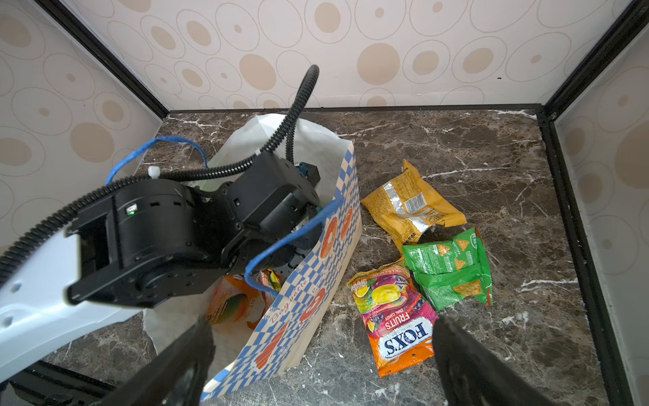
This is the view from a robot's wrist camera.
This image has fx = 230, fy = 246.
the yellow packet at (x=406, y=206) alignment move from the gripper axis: Right by 17 centimetres and down by 13 centimetres
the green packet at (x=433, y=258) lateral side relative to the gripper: Right
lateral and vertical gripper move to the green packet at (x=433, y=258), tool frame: Right by 20 centimetres and down by 18 centimetres
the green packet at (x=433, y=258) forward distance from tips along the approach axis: 25 centimetres
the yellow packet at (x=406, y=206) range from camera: 46 centimetres
